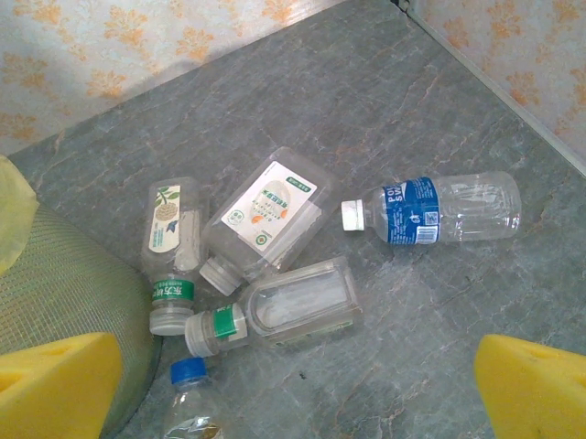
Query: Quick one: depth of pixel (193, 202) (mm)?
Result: About 386 mm.
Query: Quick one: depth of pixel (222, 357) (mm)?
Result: About 355 mm.
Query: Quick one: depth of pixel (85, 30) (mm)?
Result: About 458 mm.
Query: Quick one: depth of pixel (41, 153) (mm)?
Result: About 532 mm.
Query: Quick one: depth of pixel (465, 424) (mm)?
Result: About 297 mm.
